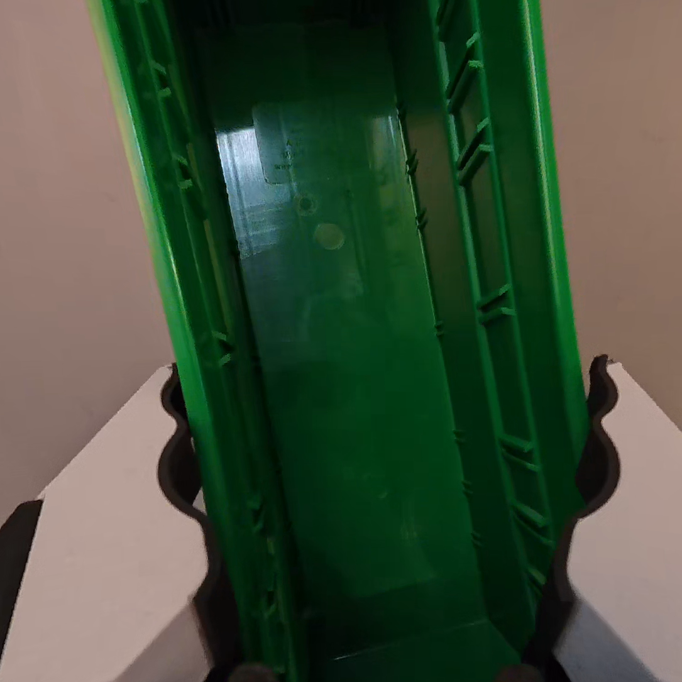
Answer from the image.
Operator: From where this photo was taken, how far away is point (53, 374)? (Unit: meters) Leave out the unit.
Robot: 0.269
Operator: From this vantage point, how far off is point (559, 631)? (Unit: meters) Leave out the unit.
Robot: 0.064
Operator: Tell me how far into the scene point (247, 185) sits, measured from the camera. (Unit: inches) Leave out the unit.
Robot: 8.5
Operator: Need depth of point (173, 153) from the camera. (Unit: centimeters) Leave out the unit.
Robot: 14.5
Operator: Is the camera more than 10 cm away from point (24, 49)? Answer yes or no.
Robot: Yes
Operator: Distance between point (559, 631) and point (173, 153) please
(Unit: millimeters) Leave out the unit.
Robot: 140
